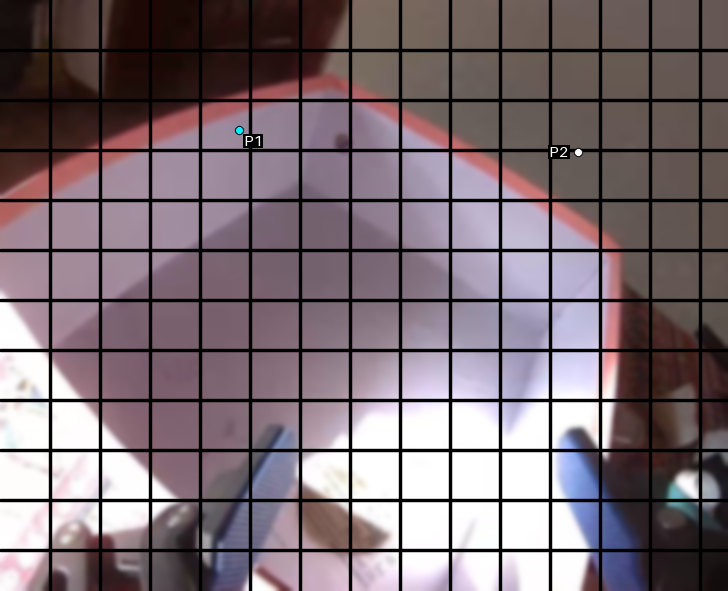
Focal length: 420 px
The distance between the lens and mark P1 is 27 centimetres.
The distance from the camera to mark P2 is 48 centimetres.
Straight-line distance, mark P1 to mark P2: 44 centimetres.
